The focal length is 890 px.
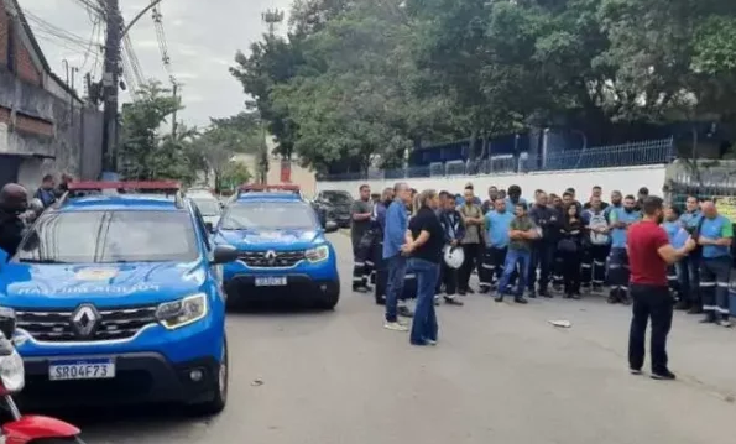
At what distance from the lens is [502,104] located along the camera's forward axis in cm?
2953

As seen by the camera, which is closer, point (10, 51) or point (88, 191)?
point (88, 191)

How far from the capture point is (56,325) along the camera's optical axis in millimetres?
6152

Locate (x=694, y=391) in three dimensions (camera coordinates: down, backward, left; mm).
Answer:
(1582, -8531, -3048)

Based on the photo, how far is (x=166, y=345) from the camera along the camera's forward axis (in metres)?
6.24

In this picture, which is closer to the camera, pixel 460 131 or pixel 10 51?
pixel 10 51

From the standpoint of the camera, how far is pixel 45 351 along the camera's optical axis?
6.06 m

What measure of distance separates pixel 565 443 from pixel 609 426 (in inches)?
28.3

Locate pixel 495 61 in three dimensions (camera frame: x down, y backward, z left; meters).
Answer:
(-5.03, -28.01, -3.98)

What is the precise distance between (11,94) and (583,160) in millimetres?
13309

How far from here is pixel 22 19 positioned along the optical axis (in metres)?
21.7

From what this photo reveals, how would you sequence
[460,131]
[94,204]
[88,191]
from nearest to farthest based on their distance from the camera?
1. [94,204]
2. [88,191]
3. [460,131]

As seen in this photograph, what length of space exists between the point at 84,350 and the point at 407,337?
5292mm

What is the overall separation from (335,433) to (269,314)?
6098 mm

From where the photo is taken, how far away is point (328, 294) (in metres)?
12.6

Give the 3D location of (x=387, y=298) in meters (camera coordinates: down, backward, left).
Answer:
(0.99, -11.61, -0.25)

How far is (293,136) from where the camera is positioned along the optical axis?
55524 mm

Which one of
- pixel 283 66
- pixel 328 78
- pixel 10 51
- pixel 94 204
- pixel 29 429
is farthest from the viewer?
pixel 283 66

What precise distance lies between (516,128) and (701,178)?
2268 cm

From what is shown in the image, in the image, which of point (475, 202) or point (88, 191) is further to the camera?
point (475, 202)

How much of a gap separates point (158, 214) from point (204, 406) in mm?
1994

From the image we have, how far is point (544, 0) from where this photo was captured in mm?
27929

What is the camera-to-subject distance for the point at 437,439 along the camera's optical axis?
649 centimetres
